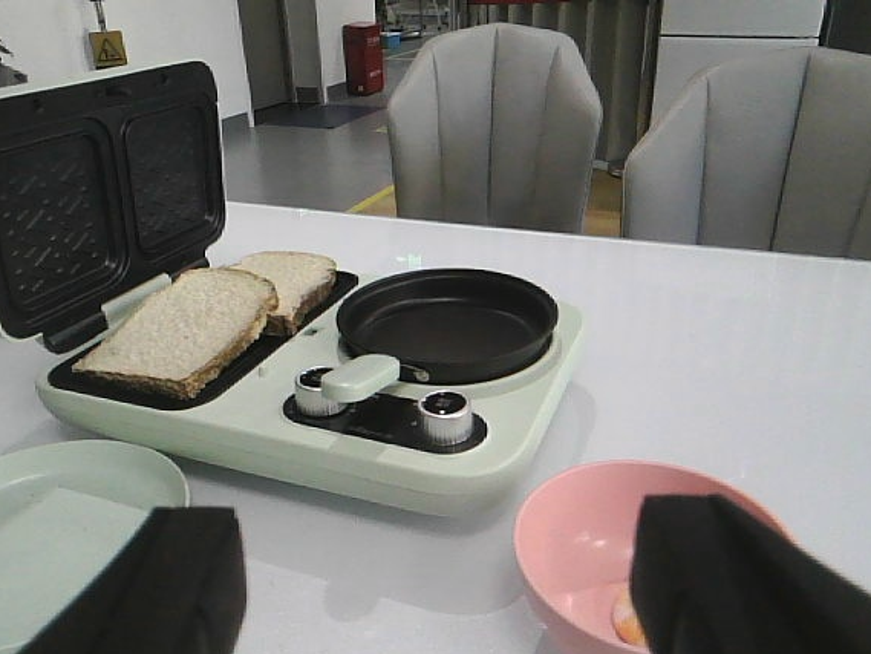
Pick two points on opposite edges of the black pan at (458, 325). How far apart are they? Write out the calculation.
True size ~ 15.5 cm
Edge pixels: (339, 327), (553, 327)
Apparent size = 553 - 339 = 214 px
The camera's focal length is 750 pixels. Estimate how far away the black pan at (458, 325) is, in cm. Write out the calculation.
Depth = focal length * true size / apparent size = 750 * 15.5 / 214 = 54.3 cm
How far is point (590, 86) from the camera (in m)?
1.674
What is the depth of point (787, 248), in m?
1.249
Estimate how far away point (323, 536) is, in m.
0.457
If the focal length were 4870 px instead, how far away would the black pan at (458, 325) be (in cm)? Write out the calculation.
Depth = focal length * true size / apparent size = 4870 * 15.5 / 214 = 352.7 cm
